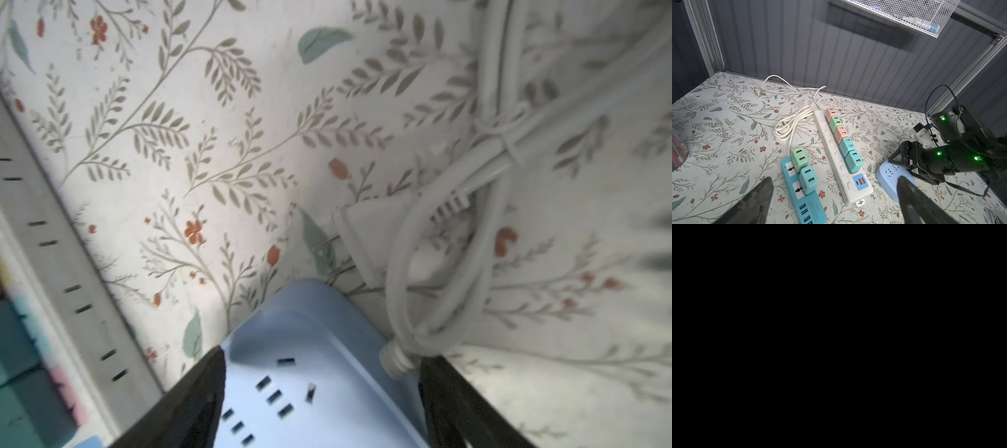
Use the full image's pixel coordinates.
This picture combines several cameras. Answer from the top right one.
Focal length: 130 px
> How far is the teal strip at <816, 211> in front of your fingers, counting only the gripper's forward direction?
8.4 centimetres
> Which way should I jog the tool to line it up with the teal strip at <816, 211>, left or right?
left
